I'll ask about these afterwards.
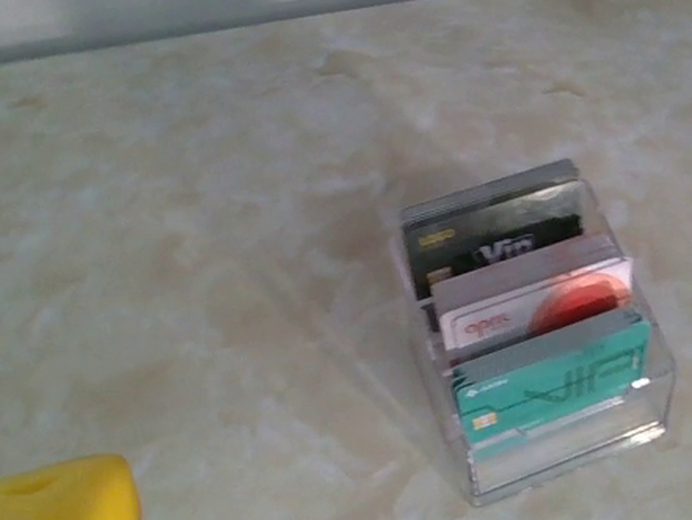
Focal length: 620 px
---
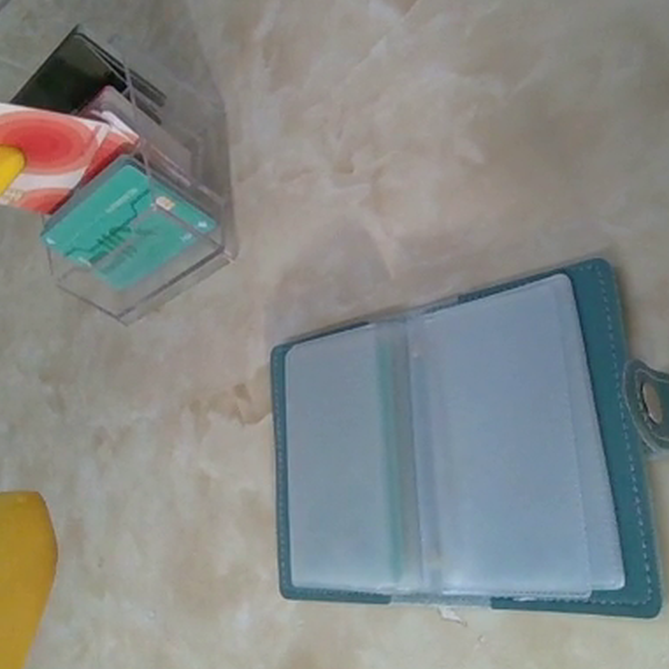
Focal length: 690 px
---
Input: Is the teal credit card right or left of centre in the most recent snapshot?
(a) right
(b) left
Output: (b) left
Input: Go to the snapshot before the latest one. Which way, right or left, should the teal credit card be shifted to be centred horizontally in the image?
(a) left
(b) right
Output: (a) left
